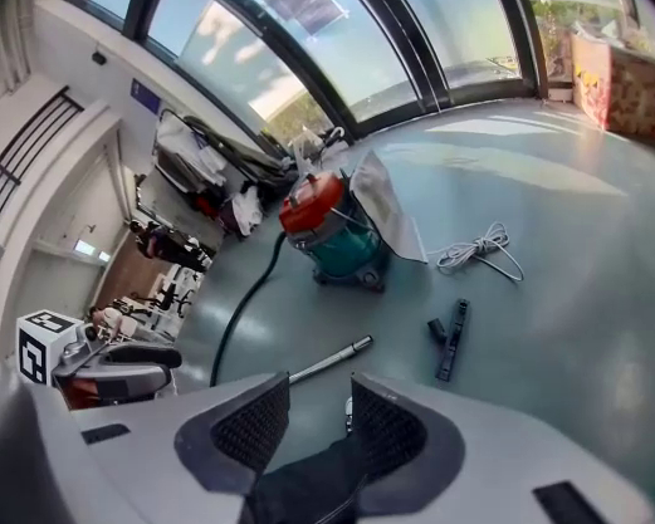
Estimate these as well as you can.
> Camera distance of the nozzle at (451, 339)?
1.6 feet.
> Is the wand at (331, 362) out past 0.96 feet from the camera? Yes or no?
Yes.
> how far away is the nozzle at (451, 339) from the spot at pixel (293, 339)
2.2 feet.
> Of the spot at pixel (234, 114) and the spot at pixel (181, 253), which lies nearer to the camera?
The spot at pixel (234, 114).
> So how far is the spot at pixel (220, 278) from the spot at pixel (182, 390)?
4.0 feet.
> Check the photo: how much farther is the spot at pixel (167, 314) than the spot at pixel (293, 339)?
7.3 feet.
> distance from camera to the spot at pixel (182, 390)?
4.2 feet.
